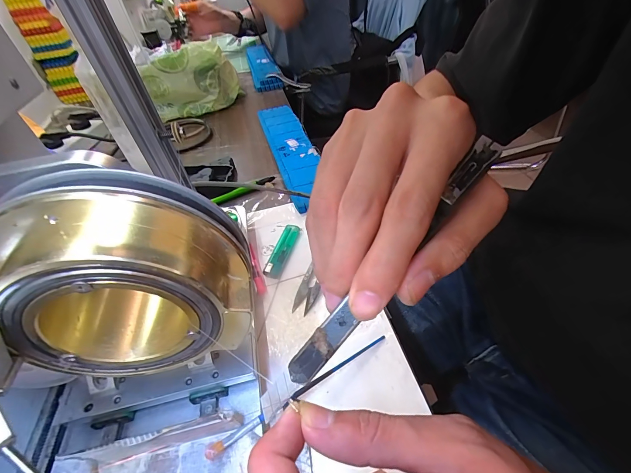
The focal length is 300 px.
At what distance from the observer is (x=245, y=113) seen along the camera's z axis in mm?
692

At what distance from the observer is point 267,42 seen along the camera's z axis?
1095 millimetres

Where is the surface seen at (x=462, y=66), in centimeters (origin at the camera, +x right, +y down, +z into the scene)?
(14.8, -17.0, 30.2)

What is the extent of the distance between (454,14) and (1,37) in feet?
5.398

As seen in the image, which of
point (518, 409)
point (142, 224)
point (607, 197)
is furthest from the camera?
point (518, 409)

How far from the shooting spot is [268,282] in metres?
0.337

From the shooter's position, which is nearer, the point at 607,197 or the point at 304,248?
the point at 607,197

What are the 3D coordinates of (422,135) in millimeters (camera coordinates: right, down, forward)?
(43, -40, 121)

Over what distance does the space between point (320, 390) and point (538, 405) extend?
0.240 m

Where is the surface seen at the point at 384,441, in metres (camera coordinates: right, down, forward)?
(0.025, 0.073, 0.107)

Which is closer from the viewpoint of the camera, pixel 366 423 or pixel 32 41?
pixel 366 423

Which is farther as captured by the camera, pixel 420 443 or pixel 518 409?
pixel 518 409

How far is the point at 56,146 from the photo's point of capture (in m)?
0.572

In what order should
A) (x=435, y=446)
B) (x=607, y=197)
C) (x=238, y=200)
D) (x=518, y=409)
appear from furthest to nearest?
(x=238, y=200)
(x=518, y=409)
(x=607, y=197)
(x=435, y=446)

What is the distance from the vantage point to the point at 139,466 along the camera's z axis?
205 millimetres

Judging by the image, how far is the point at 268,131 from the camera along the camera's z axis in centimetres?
57.9

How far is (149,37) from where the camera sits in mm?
928

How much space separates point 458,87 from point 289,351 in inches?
12.36

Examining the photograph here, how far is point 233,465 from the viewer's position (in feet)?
0.659

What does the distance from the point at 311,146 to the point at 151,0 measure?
922mm

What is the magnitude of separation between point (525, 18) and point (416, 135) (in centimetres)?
21.6

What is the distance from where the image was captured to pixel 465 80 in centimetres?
30.1

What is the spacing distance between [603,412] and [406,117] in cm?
31.7
